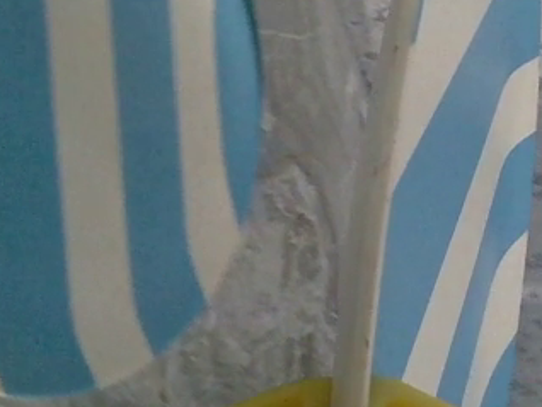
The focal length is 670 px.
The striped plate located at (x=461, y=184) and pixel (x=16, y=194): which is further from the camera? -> pixel (x=16, y=194)
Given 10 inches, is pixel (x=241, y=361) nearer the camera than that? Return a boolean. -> False
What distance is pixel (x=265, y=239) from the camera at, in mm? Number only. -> 379
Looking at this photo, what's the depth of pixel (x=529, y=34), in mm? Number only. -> 173
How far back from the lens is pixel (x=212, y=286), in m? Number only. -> 0.292
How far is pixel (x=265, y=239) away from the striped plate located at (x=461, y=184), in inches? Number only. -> 9.1
